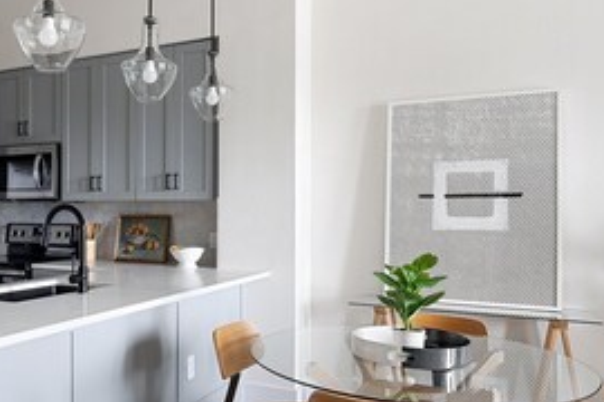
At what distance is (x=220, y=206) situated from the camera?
13.7ft

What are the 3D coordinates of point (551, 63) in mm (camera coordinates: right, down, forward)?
(1298, -749, 3922)

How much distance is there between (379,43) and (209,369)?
2236 mm

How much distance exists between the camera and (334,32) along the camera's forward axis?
428 centimetres

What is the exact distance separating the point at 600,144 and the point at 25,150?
3.70 meters

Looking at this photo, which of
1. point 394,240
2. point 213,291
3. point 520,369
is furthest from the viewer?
point 394,240

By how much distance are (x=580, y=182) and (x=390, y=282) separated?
1842 millimetres

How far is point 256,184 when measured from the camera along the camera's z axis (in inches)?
161

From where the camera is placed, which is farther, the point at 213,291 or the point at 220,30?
the point at 220,30

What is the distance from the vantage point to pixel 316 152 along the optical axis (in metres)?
4.30

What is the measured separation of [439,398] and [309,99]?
2634mm

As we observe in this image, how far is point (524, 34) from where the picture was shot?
3.96 m

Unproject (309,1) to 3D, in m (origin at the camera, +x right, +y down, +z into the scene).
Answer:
(0.01, -1.30, 4.31)

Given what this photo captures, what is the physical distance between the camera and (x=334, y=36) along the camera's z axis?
4.28 metres

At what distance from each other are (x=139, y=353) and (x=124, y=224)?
80.9 inches

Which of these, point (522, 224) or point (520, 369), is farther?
point (522, 224)

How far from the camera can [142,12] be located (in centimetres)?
436

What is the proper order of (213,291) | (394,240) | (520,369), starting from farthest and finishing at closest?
1. (394,240)
2. (213,291)
3. (520,369)

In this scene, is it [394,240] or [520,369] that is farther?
[394,240]

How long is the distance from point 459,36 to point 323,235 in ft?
4.65

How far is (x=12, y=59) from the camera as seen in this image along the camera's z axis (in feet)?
15.7

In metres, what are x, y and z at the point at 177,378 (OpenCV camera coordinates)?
(-0.63, 0.88, 3.14)

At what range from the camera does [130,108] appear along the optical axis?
437cm
